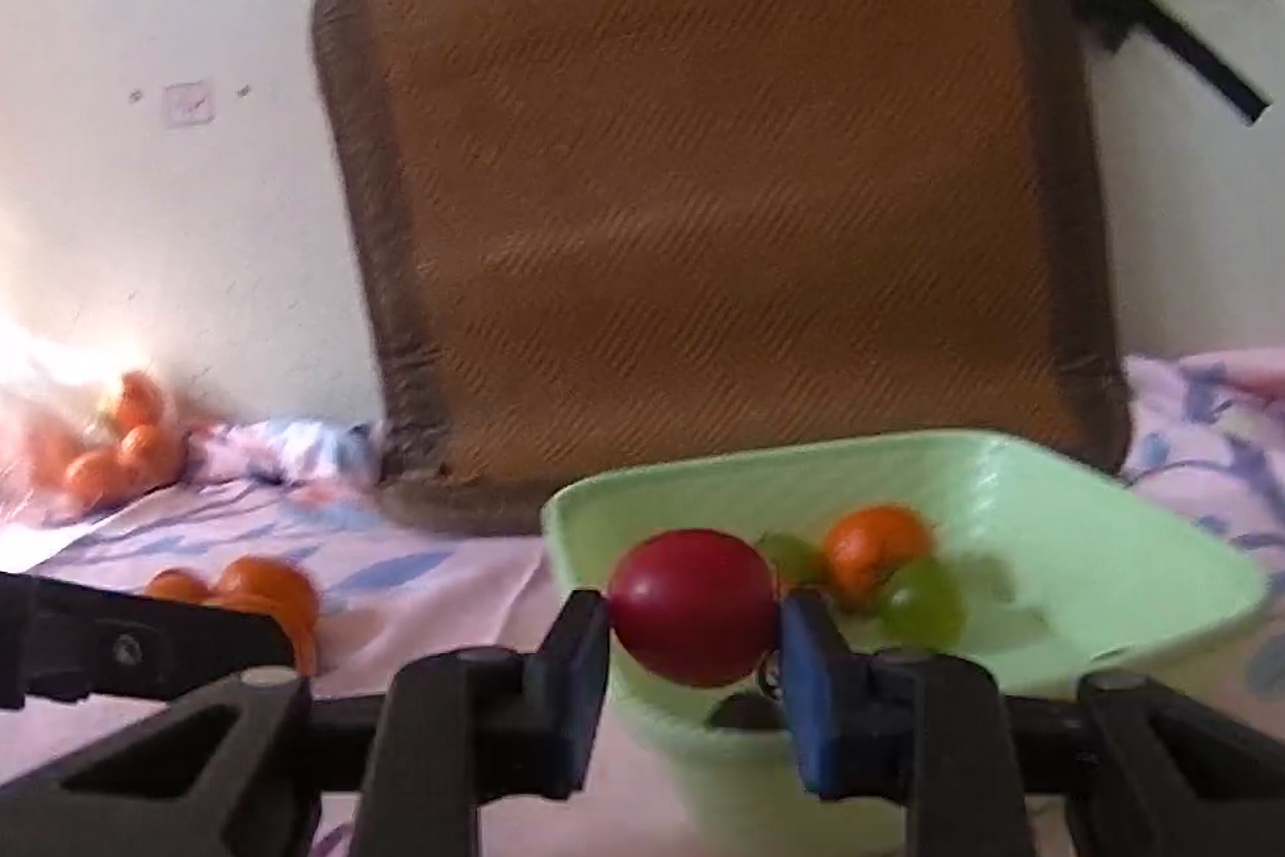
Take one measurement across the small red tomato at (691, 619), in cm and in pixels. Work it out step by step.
Real size ≈ 2.4 cm
Edges: (691, 530), (691, 686)
Size in pixels = 686 - 530 = 156 px
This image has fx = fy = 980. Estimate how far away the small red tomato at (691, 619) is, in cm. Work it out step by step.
Depth = focal length * real size / size in pixels = 980 * 2.4 / 156 = 15.1 cm
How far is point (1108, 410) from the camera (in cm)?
45.9
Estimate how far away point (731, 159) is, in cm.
46.6
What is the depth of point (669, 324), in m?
0.486
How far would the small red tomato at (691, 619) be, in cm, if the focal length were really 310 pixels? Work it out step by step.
Depth = focal length * real size / size in pixels = 310 * 2.4 / 156 = 4.8 cm
